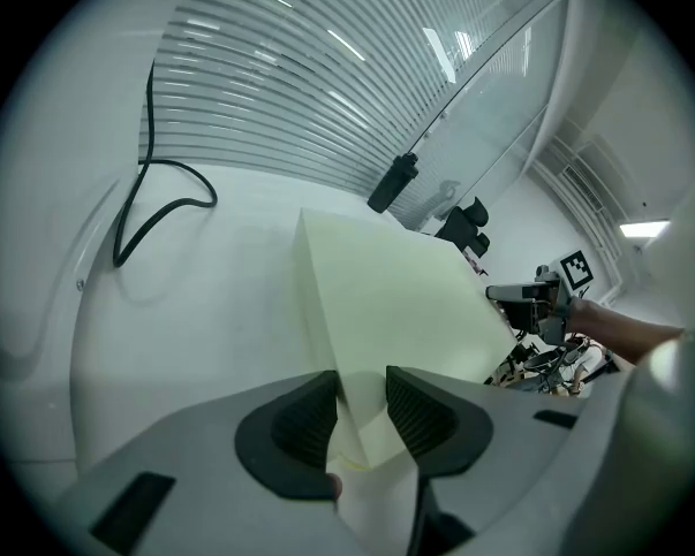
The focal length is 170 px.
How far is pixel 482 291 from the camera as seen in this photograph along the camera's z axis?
244 mm

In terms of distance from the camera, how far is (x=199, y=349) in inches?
4.32

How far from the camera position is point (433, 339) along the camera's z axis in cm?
13.9

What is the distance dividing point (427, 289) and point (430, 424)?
0.445 ft

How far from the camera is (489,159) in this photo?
92.2 centimetres

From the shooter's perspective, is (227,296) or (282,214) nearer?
(227,296)

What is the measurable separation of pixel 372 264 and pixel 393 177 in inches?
18.12

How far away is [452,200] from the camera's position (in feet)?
3.99

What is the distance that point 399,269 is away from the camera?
6.95 inches

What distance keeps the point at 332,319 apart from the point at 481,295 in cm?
24.9

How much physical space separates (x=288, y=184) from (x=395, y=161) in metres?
0.34

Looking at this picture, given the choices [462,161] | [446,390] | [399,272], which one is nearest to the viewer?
[446,390]

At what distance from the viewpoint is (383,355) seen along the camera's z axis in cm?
12.0

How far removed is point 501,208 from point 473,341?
3852 millimetres

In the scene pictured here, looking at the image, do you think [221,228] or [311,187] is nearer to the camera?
[221,228]

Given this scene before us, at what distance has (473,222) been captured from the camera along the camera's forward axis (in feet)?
4.17

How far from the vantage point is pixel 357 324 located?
129mm

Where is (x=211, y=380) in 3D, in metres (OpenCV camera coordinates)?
(-0.104, 0.077, 0.102)

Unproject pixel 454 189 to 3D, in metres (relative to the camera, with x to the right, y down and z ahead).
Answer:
(0.768, -0.650, 1.052)

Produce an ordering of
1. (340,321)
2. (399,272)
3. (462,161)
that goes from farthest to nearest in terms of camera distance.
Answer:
(462,161) > (399,272) > (340,321)

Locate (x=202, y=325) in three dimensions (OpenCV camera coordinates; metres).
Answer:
(-0.123, 0.039, 0.121)

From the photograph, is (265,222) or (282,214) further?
(282,214)
